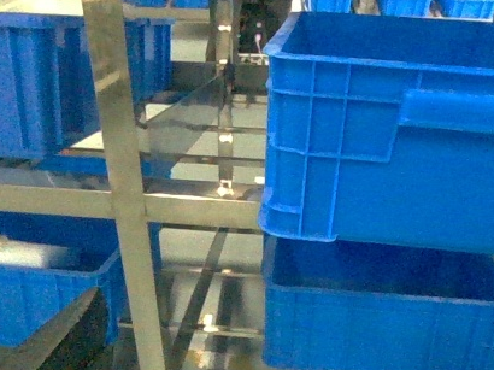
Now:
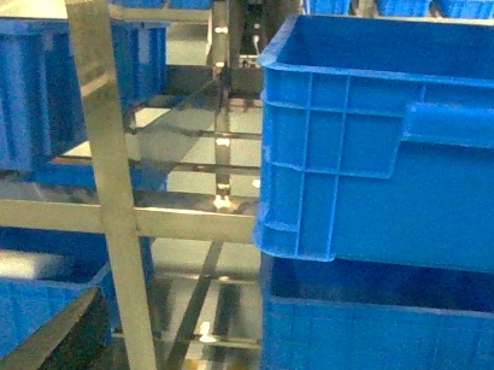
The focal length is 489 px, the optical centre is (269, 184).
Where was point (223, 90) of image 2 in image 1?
[226, 87]
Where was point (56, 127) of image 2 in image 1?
[67, 118]
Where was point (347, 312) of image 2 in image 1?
[348, 300]
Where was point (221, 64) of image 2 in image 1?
[224, 61]
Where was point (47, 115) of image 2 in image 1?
[59, 106]
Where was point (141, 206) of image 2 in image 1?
[150, 192]
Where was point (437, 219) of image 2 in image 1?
[433, 201]
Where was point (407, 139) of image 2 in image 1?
[405, 124]
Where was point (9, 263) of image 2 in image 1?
[18, 252]
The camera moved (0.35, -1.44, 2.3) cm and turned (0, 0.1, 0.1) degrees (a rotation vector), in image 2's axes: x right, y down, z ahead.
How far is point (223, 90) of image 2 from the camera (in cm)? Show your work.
Match in image 1: (226, 87)
Lens distortion: small
Corrected for the turn = (226, 87) rotated by (0, -0.1, -0.1) degrees = (225, 87)
Disparity in y = 87 - 90 = -3 px, too small to triangulate
Estimated depth ≈ 120.3 cm
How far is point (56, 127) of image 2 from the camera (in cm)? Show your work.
Match in image 1: (67, 118)
Lens distortion: small
Corrected for the turn = (67, 118) rotated by (0, -0.1, -0.1) degrees = (66, 118)
Disparity in x = 66 - 56 = 10 px
Pixels from centre = 66 - 269 = -203 px
Depth = (focal length × move right - pixels from centre × move ahead) / disparity = (489 × 0.35 - (-203) × 2.3) / 10 = (171.15 - (-466.9)) / 10 = 638.05 / 10 = 63.8 cm
